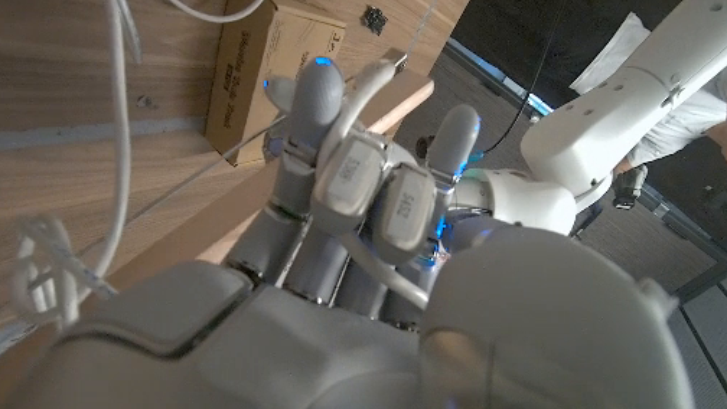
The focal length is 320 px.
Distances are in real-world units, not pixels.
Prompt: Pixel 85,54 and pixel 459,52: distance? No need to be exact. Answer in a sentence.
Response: Between pixel 85,54 and pixel 459,52, the distance is 222 centimeters.

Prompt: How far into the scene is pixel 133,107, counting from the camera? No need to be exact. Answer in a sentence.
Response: The camera's distance to pixel 133,107 comes out to 38 centimeters.

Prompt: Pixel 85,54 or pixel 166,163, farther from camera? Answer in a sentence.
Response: Of pixel 85,54 and pixel 166,163, the one with the larger depth is pixel 166,163.

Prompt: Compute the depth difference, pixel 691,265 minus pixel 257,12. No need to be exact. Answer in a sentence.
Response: Relative to pixel 257,12, pixel 691,265 is further back by 135 centimeters.

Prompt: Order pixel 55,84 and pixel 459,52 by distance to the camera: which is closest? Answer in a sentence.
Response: For pixel 55,84 versus pixel 459,52, closer to the camera is pixel 55,84.

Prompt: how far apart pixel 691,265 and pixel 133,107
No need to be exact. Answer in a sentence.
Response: The estimated distance from pixel 133,107 to pixel 691,265 is 251 centimeters.

